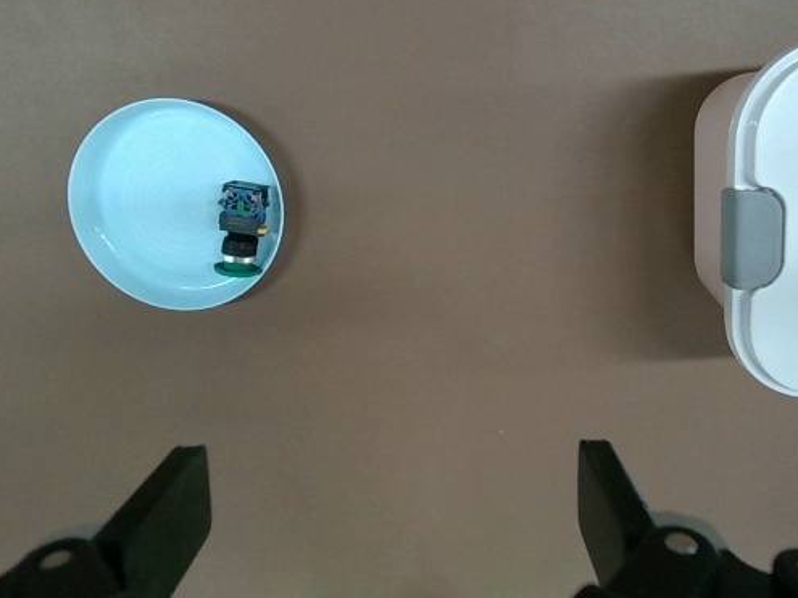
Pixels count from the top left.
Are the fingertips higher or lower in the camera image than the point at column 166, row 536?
higher

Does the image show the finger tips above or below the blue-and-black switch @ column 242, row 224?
below

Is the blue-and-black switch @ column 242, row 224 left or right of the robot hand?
left

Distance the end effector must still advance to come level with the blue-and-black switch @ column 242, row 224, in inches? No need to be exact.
14

